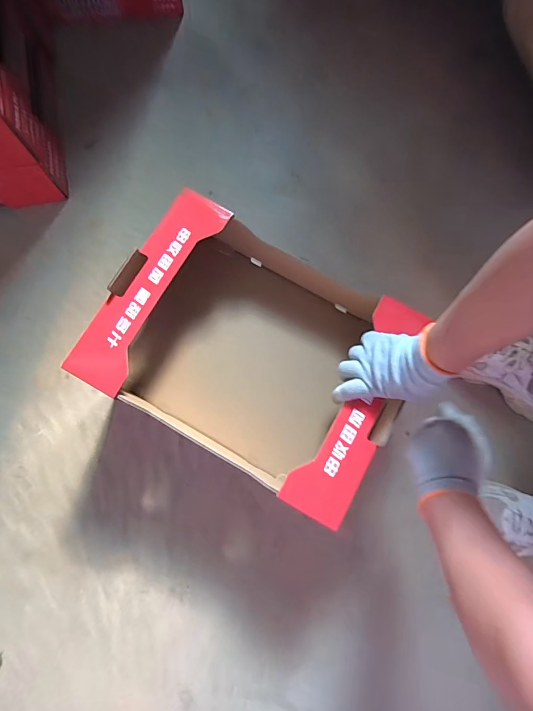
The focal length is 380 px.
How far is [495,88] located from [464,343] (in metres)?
0.835

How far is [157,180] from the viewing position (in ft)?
2.483

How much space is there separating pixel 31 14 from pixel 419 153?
0.821 m

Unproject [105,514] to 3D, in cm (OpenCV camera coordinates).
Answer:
(-26.9, 26.5, 63.2)

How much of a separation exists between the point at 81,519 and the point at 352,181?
2.713ft

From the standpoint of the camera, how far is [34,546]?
0.628 metres

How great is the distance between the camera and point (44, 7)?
722mm

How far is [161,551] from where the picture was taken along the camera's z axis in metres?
0.625

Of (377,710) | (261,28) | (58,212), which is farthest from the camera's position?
(261,28)

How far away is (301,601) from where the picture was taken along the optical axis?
2.018 feet

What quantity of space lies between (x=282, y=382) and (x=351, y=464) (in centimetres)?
16.6

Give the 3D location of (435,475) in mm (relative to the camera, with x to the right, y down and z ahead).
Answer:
(178, 127, 399)

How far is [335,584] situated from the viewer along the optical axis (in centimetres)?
61.8

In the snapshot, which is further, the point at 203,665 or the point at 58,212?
the point at 58,212

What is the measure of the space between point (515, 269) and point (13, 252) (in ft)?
2.659

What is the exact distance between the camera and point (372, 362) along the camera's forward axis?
46.8 centimetres

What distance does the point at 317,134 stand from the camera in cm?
81.5

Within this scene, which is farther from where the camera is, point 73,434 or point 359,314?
point 73,434

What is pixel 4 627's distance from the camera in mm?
608

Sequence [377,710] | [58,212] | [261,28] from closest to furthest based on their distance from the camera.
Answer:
[377,710] → [58,212] → [261,28]

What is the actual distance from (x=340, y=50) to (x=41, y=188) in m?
0.724

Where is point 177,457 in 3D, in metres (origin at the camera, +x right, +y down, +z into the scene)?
(-0.153, 0.177, 0.654)

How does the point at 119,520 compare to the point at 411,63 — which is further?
the point at 411,63
